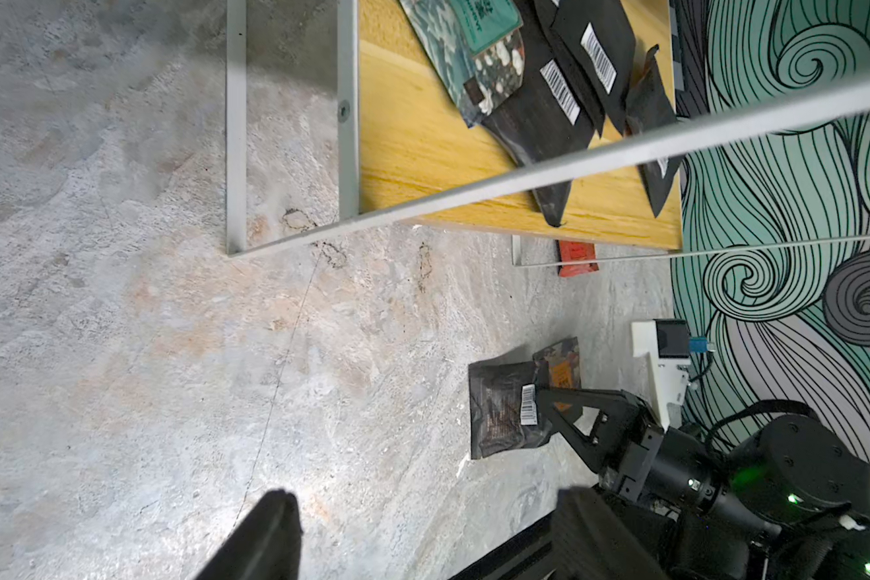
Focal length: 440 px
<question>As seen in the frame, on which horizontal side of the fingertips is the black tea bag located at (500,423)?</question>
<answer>Right</answer>
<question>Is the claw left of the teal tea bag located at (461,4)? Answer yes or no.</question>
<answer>Yes</answer>
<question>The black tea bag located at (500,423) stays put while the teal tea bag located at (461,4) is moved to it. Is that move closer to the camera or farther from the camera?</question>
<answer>Farther</answer>
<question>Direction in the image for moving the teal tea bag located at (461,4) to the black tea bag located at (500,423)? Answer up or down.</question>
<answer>Down</answer>
